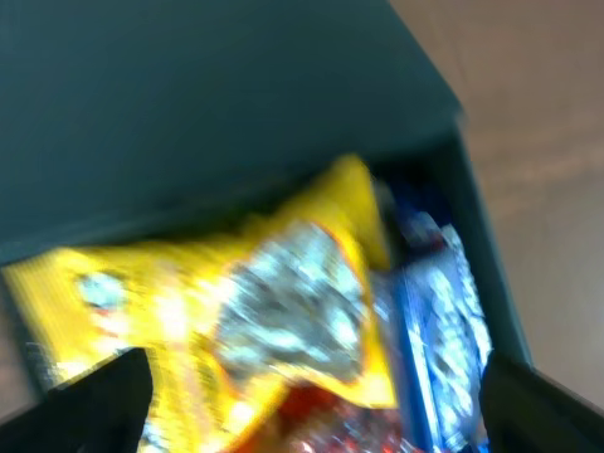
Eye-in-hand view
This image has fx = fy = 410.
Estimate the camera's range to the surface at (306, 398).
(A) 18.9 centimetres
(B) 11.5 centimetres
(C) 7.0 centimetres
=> A
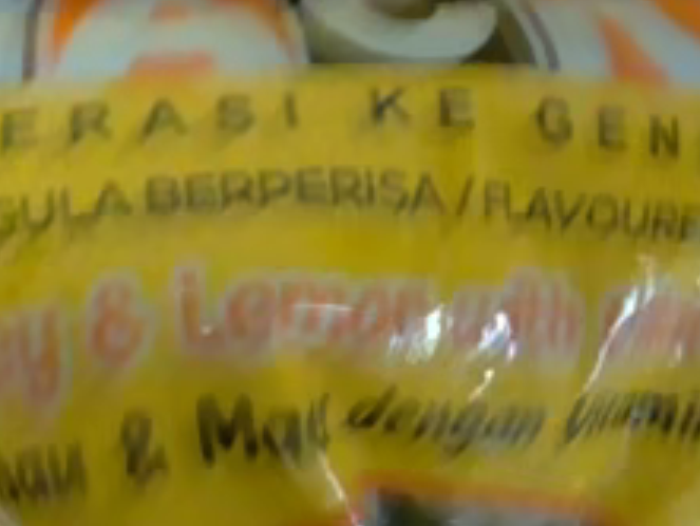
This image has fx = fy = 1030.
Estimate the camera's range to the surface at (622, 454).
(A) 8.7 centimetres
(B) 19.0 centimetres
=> A
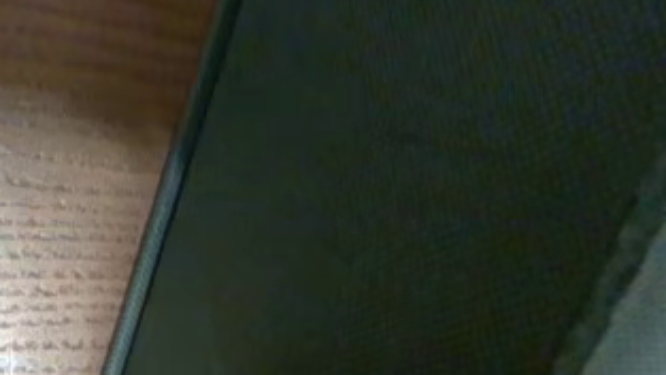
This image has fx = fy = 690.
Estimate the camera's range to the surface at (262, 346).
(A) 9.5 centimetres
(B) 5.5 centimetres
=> A
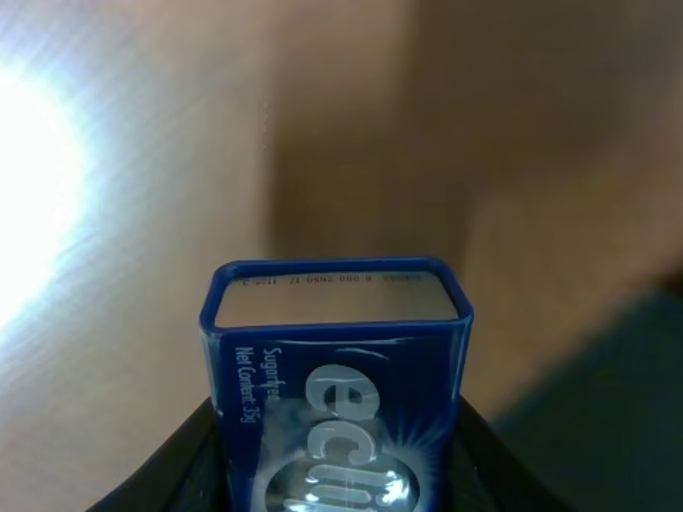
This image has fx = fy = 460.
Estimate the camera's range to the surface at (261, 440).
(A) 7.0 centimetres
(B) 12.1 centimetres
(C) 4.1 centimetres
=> A
